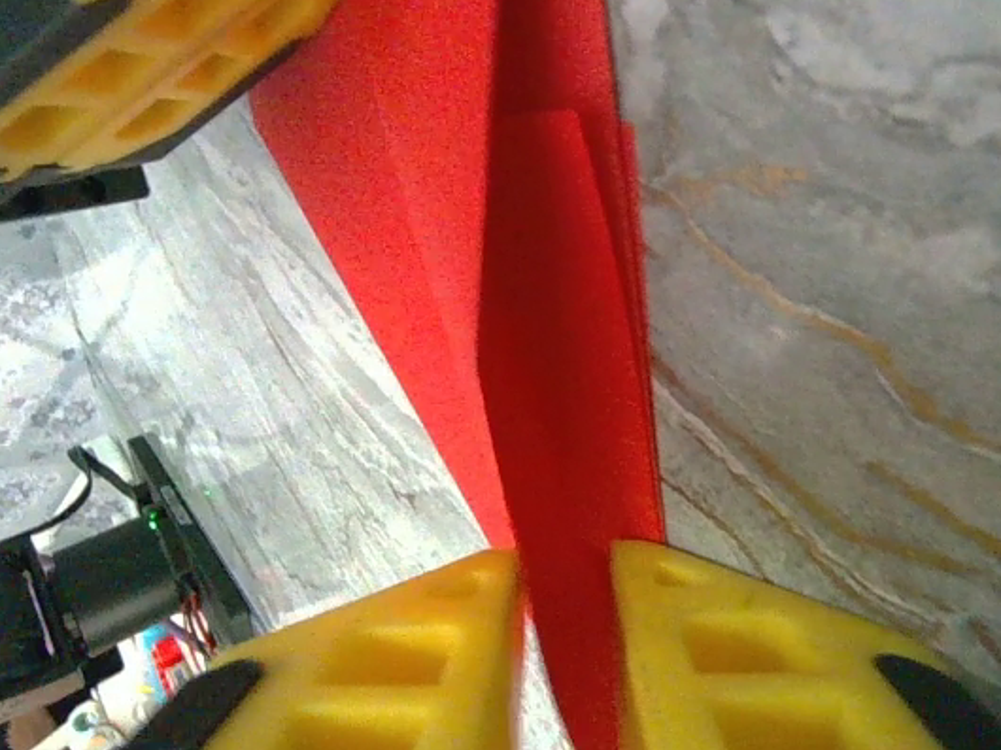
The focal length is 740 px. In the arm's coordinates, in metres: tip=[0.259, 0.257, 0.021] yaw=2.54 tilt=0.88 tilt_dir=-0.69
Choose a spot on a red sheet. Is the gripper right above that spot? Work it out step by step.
Red sheet: at (442, 131)
Where the gripper would land: (585, 571)
Error right in the picture ≈ -0.028 m
Error up in the picture ≈ 0.053 m
Picture right, in the arm's axes = (cos(yaw), sin(yaw)) = (cos(2.54), sin(2.54)) = (-0.824, 0.566)
Picture up, in the arm's axes = (-sin(yaw), cos(yaw)) = (-0.566, -0.824)
Move = error right × picture right + error up × picture up = -0.028 × (-0.824, 0.566) + 0.053 × (-0.566, -0.824) = (-0.007, -0.060) m
Goal = tip + move = (0.259, 0.257) + (-0.007, -0.060) = (0.252, 0.197) m
Length of the move = √((-0.007)² + (-0.060)²) = 0.060 m
Lined up (within 0.02 m)? 0.060 ≥ 0.02, so no
